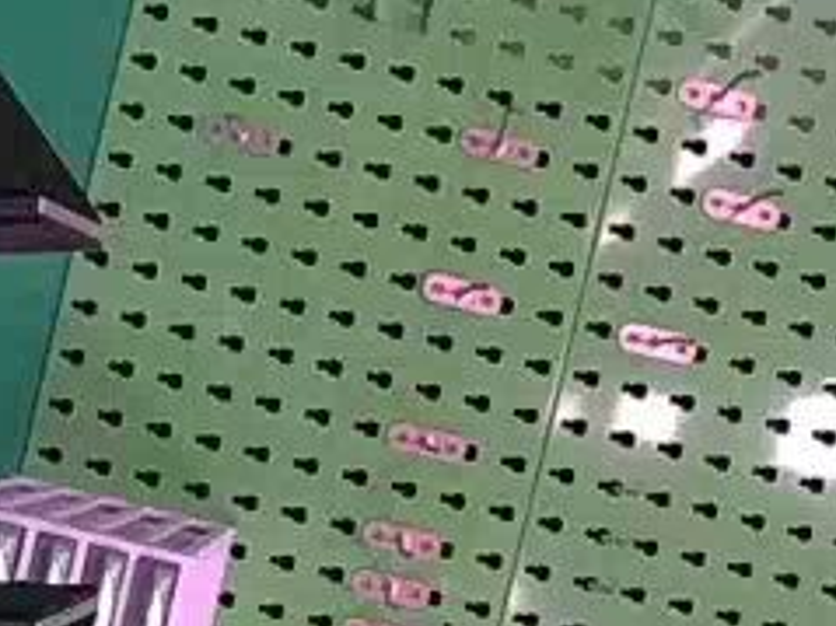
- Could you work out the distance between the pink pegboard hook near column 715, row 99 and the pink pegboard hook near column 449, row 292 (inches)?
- 12.8 inches
